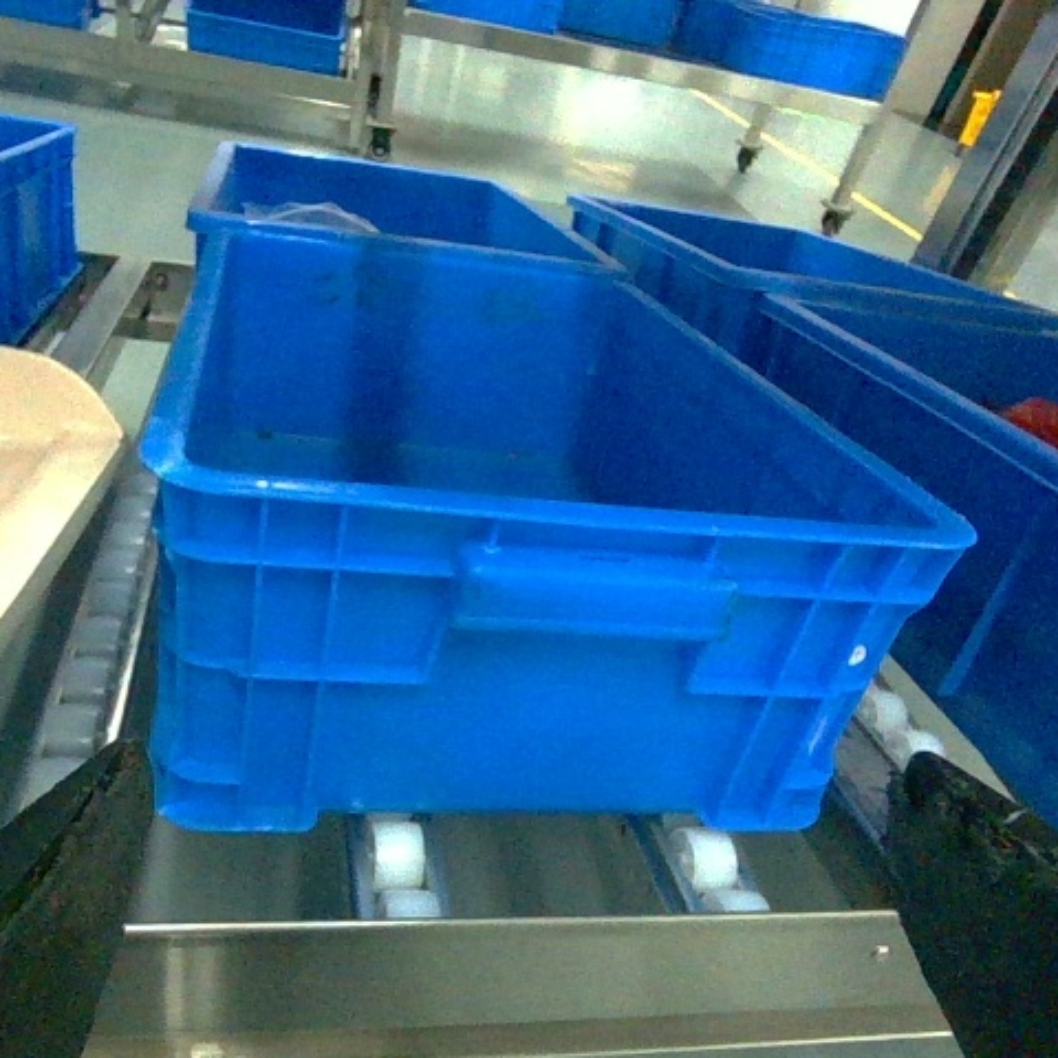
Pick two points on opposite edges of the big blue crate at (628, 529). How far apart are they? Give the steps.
Physical size ≈ 32.2 cm
Edges: (160, 531), (969, 528)
Size in the image = sqrt((969 - 160)^2 + (531 - 528)^2) = 809 px
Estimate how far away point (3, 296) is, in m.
0.795
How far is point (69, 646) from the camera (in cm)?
49.0
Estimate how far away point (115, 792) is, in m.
0.088
